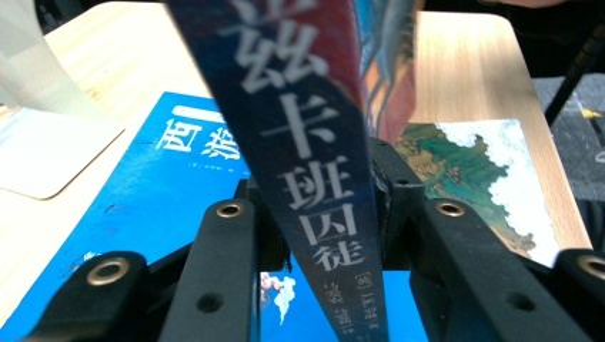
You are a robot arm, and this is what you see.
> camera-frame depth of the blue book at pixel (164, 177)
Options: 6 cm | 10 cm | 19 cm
19 cm
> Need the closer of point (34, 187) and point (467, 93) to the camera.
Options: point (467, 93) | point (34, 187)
point (34, 187)
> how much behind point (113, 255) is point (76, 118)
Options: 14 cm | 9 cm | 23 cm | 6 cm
23 cm
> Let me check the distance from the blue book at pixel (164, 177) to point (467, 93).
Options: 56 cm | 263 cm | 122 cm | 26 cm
26 cm
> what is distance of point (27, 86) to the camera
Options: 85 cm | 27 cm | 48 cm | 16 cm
27 cm
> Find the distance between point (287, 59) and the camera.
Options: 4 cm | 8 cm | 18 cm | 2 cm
4 cm
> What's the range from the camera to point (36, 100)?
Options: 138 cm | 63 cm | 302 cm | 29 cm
29 cm
